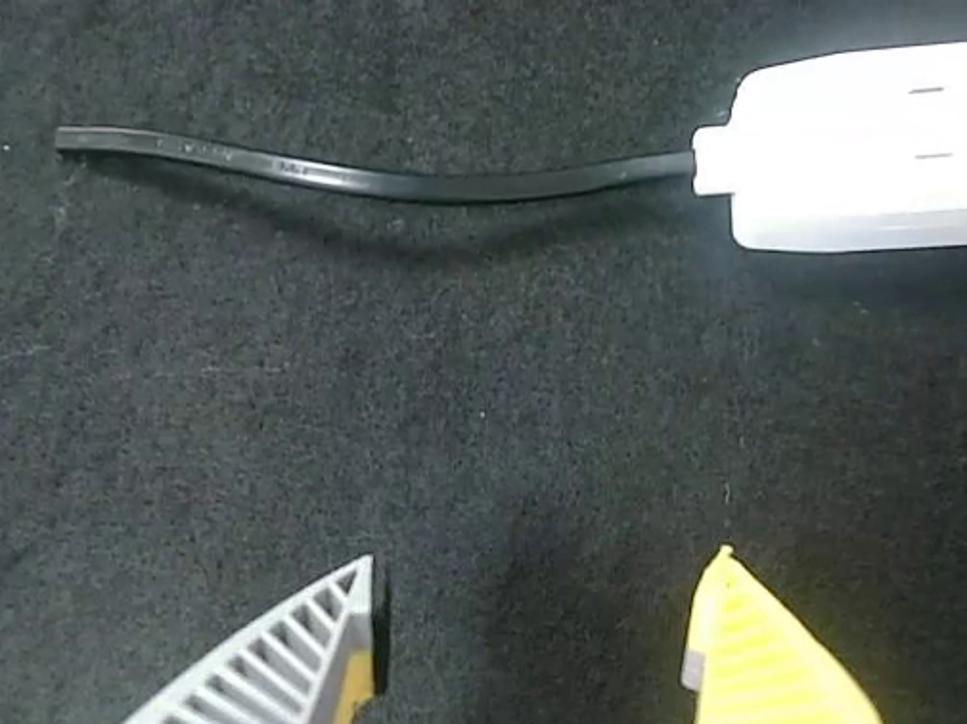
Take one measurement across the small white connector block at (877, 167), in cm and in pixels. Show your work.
True size ≈ 3.3 cm
Endpoints: (868, 52), (884, 247)
Size in the image = √((884 - 868)² + (247 - 52)²) = 196 px
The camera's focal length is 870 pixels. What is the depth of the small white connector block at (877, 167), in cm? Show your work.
Depth = focal length × true size / size in the image = 870 × 3.3 / 196 = 14.6 cm
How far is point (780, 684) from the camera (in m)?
0.108
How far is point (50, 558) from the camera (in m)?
0.167
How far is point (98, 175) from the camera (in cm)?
17.9
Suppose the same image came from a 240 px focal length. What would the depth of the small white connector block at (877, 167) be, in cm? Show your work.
Depth = focal length × true size / size in the image = 240 × 3.3 / 196 = 4.0 cm
